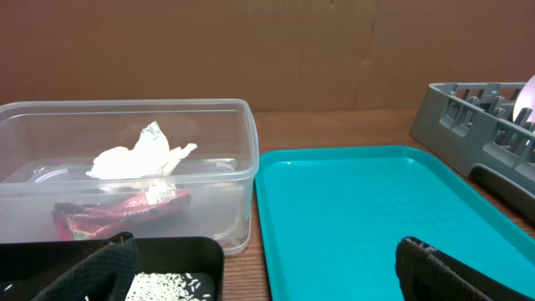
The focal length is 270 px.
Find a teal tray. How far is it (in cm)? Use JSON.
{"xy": [349, 199], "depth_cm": 37.4}
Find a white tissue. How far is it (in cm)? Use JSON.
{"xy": [145, 161], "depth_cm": 34.3}
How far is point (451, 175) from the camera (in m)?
0.411
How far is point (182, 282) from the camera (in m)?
0.257
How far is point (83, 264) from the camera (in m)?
0.068
